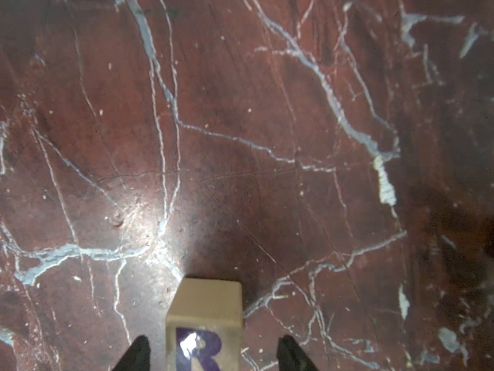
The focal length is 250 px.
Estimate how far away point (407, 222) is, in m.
0.11
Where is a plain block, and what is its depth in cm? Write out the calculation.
Pixel: (205, 315)
Edge pixels: (166, 330), (241, 337)
Apparent size = √((241 − 166)² + (337 − 330)²) = 75 px
Real size ≈ 2.9 cm
Depth = focal length × real size ÷ apparent size = 250 × 2.9 ÷ 75 = 9.7 cm
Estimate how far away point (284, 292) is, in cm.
11.9
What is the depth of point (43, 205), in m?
0.12
